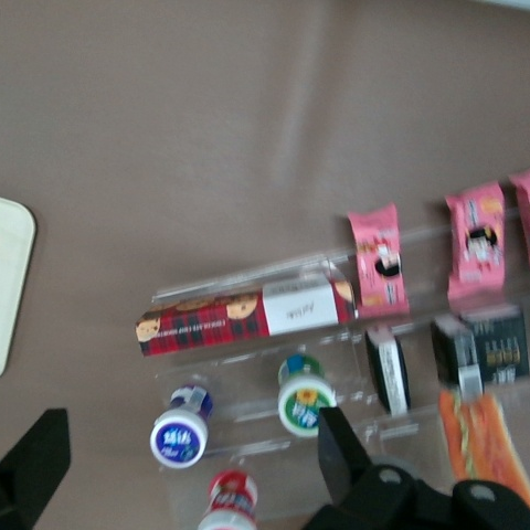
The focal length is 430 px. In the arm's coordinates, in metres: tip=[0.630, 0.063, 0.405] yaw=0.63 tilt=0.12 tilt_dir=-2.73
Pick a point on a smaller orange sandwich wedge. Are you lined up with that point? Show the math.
Smaller orange sandwich wedge: at (483, 442)
Going straight down, the gripper lands at: (256, 273)
Offset right in the picture ≈ 0.198 m
Offset up in the picture ≈ -0.119 m
Picture right, in the arm's axes = (cos(yaw), sin(yaw)) = (cos(0.63), sin(0.63)) = (0.808, 0.589)
Picture up, in the arm's axes = (-sin(yaw), cos(yaw)) = (-0.589, 0.808)
Move = offset right × picture right + offset up × picture up = 0.198 × (0.808, 0.589) + (-0.119) × (-0.589, 0.808) = (0.230, 0.020) m
Target = tip + move = (0.630, 0.063) + (0.230, 0.020) = (0.860, 0.083) m
Length of the move = √(0.230² + 0.020²) = 0.231 m
Lined up (within 0.02 m)? 0.231 ≥ 0.02, so no
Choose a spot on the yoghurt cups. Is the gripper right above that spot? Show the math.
Yoghurt cups: at (181, 435)
Going straight down, the gripper lands at: (256, 273)
Offset right in the picture ≈ -0.067 m
Offset up in the picture ≈ -0.139 m
Picture right, in the arm's axes = (cos(yaw), sin(yaw)) = (cos(0.63), sin(0.63)) = (0.808, 0.589)
Picture up, in the arm's axes = (-sin(yaw), cos(yaw)) = (-0.589, 0.808)
Move = offset right × picture right + offset up × picture up = -0.067 × (0.808, 0.589) + (-0.139) × (-0.589, 0.808) = (0.028, -0.152) m
Target = tip + move = (0.630, 0.063) + (0.028, -0.152) = (0.658, -0.089) m
Length of the move = √(0.028² + (-0.152)²) = 0.155 m
Lined up (within 0.02 m)? 0.155 ≥ 0.02, so no
